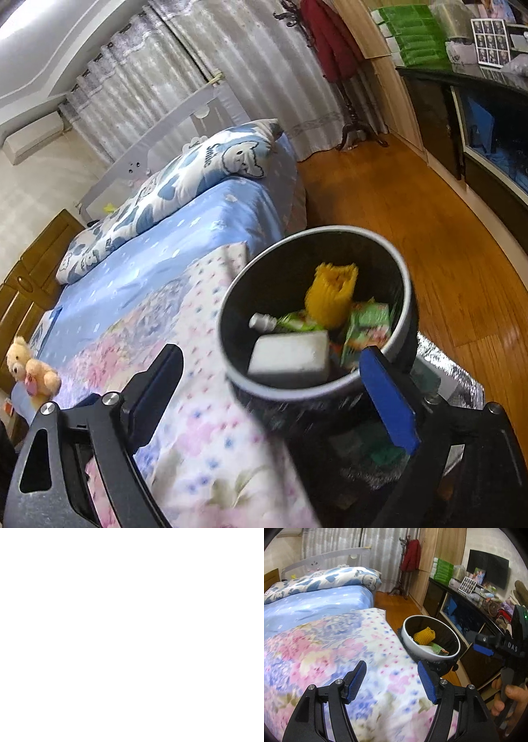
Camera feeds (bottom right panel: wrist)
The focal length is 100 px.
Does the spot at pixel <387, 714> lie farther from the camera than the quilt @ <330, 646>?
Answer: No
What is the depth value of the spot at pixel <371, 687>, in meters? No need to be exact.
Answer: ~0.19 meters
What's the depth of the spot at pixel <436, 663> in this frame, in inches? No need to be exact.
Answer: ~9 inches
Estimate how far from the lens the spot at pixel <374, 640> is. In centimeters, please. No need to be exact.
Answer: ~29 centimeters
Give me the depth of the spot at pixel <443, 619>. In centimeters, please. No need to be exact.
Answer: ~110 centimeters
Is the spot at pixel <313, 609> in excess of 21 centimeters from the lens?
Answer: Yes
